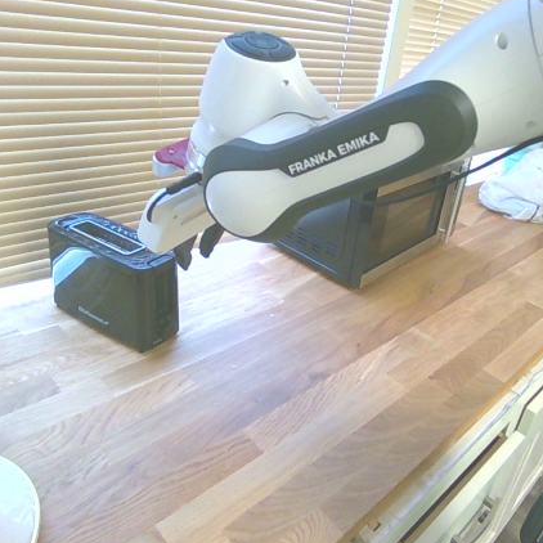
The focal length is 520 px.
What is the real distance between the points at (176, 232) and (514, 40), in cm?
41.1
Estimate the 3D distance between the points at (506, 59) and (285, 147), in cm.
17.6
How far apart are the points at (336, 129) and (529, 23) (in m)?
0.150
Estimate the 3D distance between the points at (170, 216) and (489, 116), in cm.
35.3
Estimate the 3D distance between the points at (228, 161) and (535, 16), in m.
0.260
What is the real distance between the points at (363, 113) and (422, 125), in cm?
4.5
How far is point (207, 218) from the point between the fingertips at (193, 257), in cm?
12.3
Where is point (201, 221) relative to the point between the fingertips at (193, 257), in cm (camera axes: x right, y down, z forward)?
4.1, -4.8, -10.8
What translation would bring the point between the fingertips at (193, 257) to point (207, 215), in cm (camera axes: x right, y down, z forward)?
4.9, -5.6, -10.6
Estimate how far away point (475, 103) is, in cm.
36.1
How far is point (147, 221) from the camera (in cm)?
57.0
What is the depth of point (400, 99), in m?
0.365
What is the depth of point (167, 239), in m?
0.585
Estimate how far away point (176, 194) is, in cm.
56.2
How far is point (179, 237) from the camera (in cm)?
60.5
